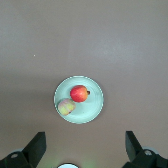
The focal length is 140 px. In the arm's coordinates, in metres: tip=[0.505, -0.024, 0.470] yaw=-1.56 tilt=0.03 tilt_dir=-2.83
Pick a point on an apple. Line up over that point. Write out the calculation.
Apple: at (79, 93)
Spot straight below the gripper: (90, 82)
Gap right in the image ≈ -0.044 m
Gap up in the image ≈ -0.033 m
Image right, in the arm's axes = (cos(yaw), sin(yaw)) = (cos(-1.56), sin(-1.56)) = (0.011, -1.000)
Image up, in the arm's axes = (-sin(yaw), cos(yaw)) = (1.000, 0.011)
Move = gap right × image right + gap up × image up = -0.044 × (0.011, -1.000) + (-0.033) × (1.000, 0.011) = (-0.033, 0.044) m
Target = tip + move = (0.505, -0.024) + (-0.033, 0.044) = (0.472, 0.020) m
Length of the move = √((-0.033)² + 0.044²) = 0.055 m
Lined up before the move (within 0.02 m)? 0.055 ≥ 0.02, so no
